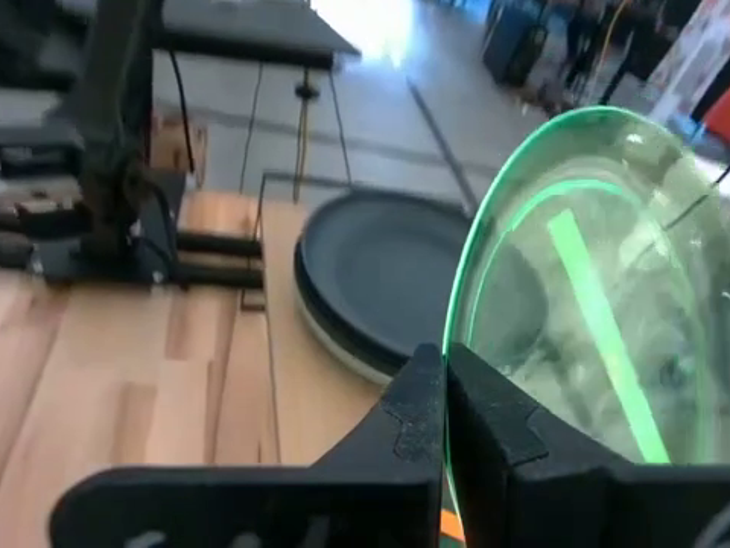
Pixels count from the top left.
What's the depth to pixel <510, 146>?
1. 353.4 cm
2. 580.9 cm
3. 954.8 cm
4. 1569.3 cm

1

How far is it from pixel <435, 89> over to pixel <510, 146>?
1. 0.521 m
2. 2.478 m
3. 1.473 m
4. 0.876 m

4

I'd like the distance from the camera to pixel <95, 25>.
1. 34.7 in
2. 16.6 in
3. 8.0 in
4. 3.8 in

2

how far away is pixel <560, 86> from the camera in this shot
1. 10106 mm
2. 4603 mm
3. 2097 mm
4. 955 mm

2

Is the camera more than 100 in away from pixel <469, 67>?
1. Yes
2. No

1

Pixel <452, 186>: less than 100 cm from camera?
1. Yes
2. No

2

